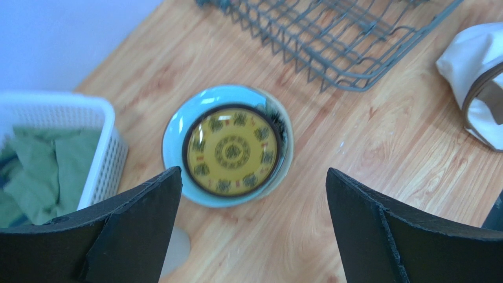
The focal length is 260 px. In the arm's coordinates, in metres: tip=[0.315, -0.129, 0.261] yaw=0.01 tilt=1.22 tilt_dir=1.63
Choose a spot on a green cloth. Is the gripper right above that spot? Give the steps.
Green cloth: pixel (46, 173)
Going straight down, the gripper lands at: (279, 211)
Offset right in the picture ~ -0.360 m
Offset up in the picture ~ 0.055 m
Picture right, in the arm's axes = (cos(yaw), sin(yaw)) = (cos(0.01), sin(0.01)) = (1.000, 0.010)
Picture up, in the arm's axes = (-sin(yaw), cos(yaw)) = (-0.010, 1.000)
Move = offset right * picture right + offset up * picture up = -0.360 * (1.000, 0.010) + 0.055 * (-0.010, 1.000) = (-0.361, 0.051) m
Target = tip + move = (0.315, -0.129) + (-0.361, 0.051) = (-0.046, -0.078) m
Distance to move = sqrt((-0.361)**2 + 0.051**2) = 0.365 m
Lined up (within 0.02 m)? 0.365 >= 0.02, so no
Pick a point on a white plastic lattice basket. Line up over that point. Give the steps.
White plastic lattice basket: pixel (41, 109)
Going straight down, the gripper lands at: (279, 211)
Offset right in the picture ~ -0.369 m
Offset up in the picture ~ 0.151 m
Picture right, in the arm's axes = (cos(yaw), sin(yaw)) = (cos(0.01), sin(0.01)) = (1.000, 0.010)
Picture up, in the arm's axes = (-sin(yaw), cos(yaw)) = (-0.010, 1.000)
Move = offset right * picture right + offset up * picture up = -0.369 * (1.000, 0.010) + 0.151 * (-0.010, 1.000) = (-0.371, 0.147) m
Target = tip + move = (0.315, -0.129) + (-0.371, 0.147) = (-0.056, 0.018) m
Distance to move = sqrt((-0.371)**2 + 0.147**2) = 0.399 m
Lined up before the move (within 0.02 m)? 0.399 >= 0.02, so no
